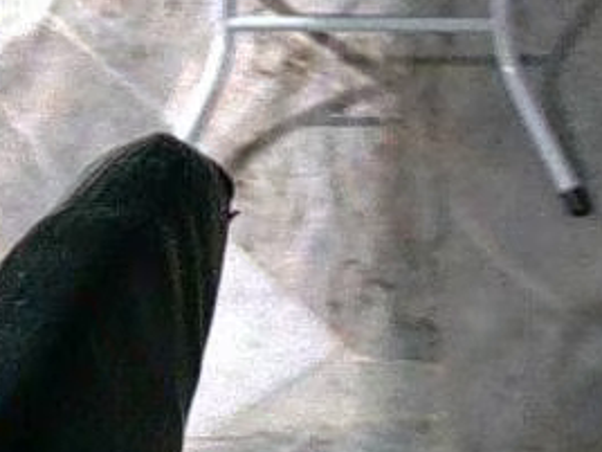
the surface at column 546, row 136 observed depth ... 99.6 cm
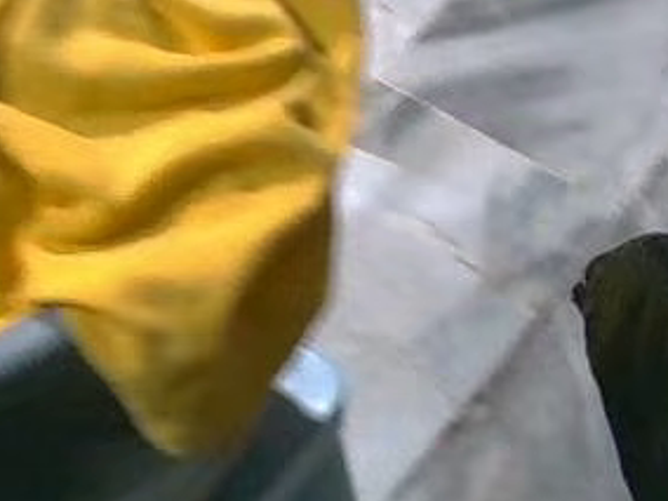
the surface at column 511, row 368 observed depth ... 95.2 cm
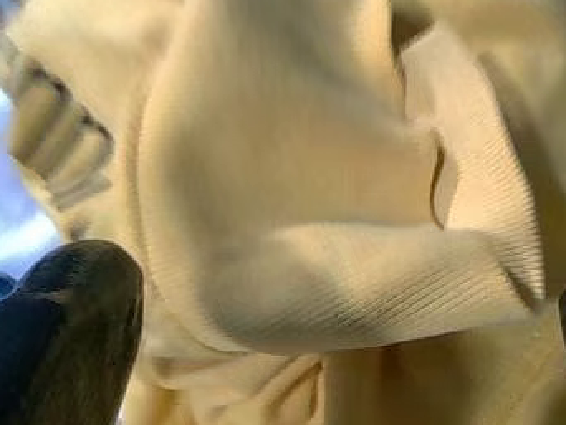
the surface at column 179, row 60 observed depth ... 13.0 cm
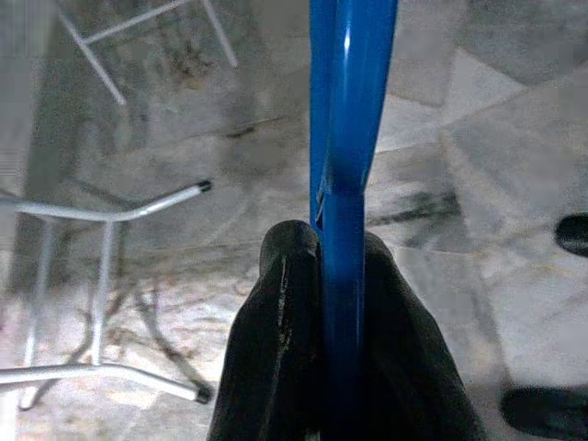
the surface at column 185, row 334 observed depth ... 84.0 cm
